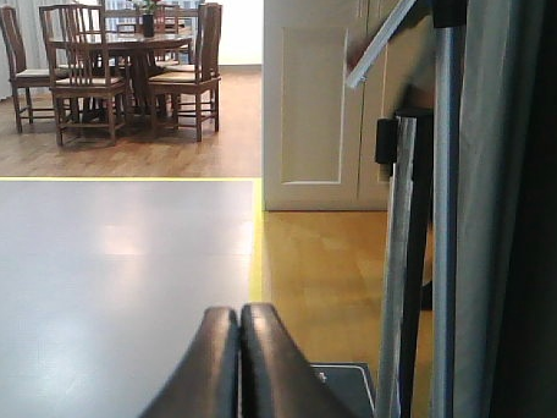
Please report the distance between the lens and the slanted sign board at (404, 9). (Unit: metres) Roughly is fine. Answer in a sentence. Seen from the camera, the slanted sign board at (404, 9) lies at a depth of 0.5 metres.
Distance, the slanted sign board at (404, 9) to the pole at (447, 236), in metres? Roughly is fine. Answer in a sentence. The straight-line distance between the slanted sign board at (404, 9) and the pole at (447, 236) is 0.3 metres.
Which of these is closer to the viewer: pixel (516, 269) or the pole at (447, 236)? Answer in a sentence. Weighing pixel (516, 269) against the pole at (447, 236) for camera distance, the nearer is the pole at (447, 236).
